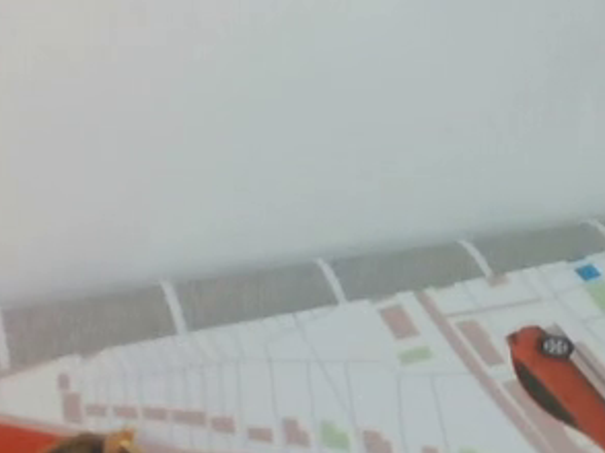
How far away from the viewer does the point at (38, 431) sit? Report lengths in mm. 328
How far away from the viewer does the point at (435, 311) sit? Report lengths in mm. 377
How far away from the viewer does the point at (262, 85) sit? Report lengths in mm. 364
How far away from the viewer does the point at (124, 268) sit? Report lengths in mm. 384
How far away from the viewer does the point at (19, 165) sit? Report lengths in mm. 357
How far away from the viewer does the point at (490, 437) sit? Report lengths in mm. 325
